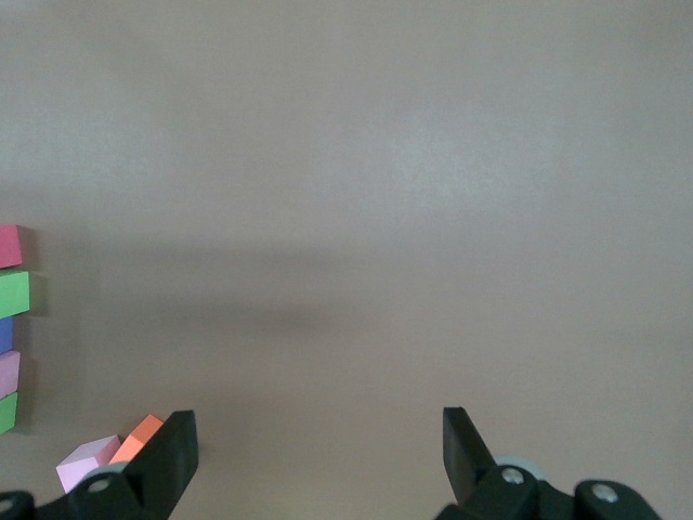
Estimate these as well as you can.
What depth does the camera see the point at (409, 252) at (cm)? -> 59.7
Checking: how far is the point at (409, 252) from the point at (394, 381) (cm)? -> 19.6
camera to the point at (243, 454) distance pls
Use cm. -> 65.8
Let me know the depth of the point at (120, 281). Use cm. -> 62.5
